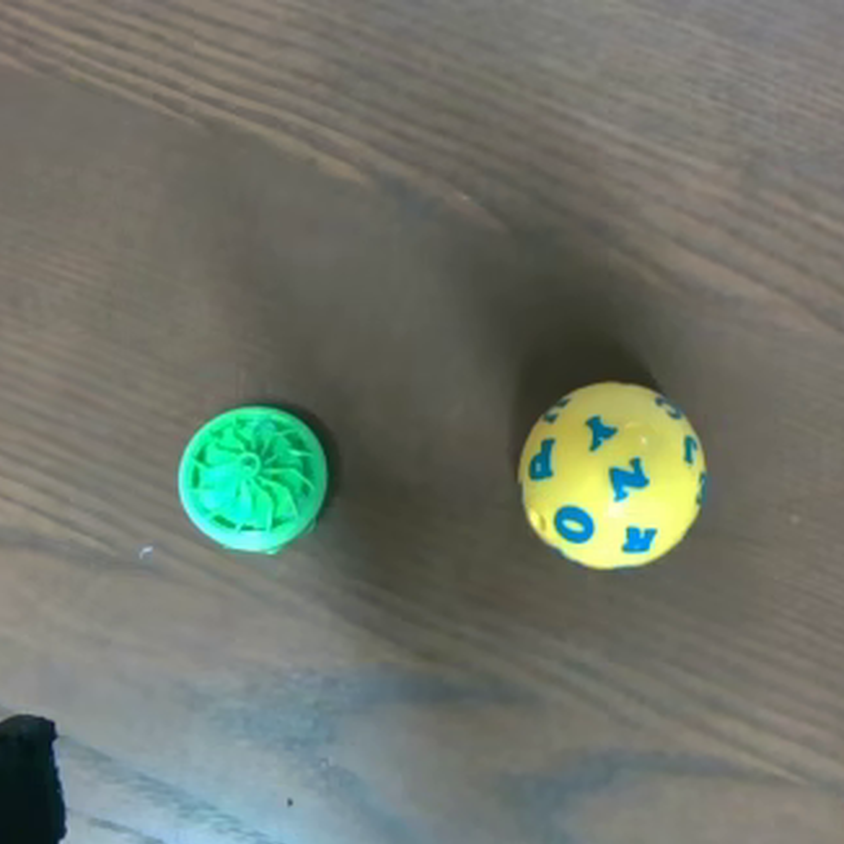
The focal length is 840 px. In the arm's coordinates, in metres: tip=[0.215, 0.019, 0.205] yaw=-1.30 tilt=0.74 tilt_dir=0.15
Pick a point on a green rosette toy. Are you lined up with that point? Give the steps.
Green rosette toy: at (252, 480)
Going straight down, the gripper lands at: (379, 726)
Gap right in the image ≈ -0.048 m
Gap up in the image ≈ 0.083 m
Image right, in the arm's axes = (cos(yaw), sin(yaw)) = (cos(-1.30), sin(-1.30)) = (0.267, -0.964)
Image up, in the arm's axes = (-sin(yaw), cos(yaw)) = (0.964, 0.267)
Move = gap right × image right + gap up × image up = -0.048 × (0.267, -0.964) + 0.083 × (0.964, 0.267) = (0.067, 0.068) m
Target = tip + move = (0.215, 0.019) + (0.067, 0.068) = (0.282, 0.087) m
Length of the move = √(0.067² + 0.068²) = 0.095 m
Lined up (within 0.02 m)? 0.095 ≥ 0.02, so no
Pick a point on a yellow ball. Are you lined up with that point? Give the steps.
Yellow ball: at (612, 477)
Going straight down, the gripper lands at: (379, 726)
Gap right in the image ≈ 0.069 m
Gap up in the image ≈ 0.078 m
Image right, in the arm's axes = (cos(yaw), sin(yaw)) = (cos(-1.30), sin(-1.30)) = (0.267, -0.964)
Image up, in the arm's axes = (-sin(yaw), cos(yaw)) = (0.964, 0.267)
Move = gap right × image right + gap up × image up = 0.069 × (0.267, -0.964) + 0.078 × (0.964, 0.267) = (0.094, -0.046) m
Target = tip + move = (0.215, 0.019) + (0.094, -0.046) = (0.309, -0.027) m
Length of the move = √(0.094² + (-0.046)²) = 0.105 m
Lined up (within 0.02 m)? 0.105 ≥ 0.02, so no
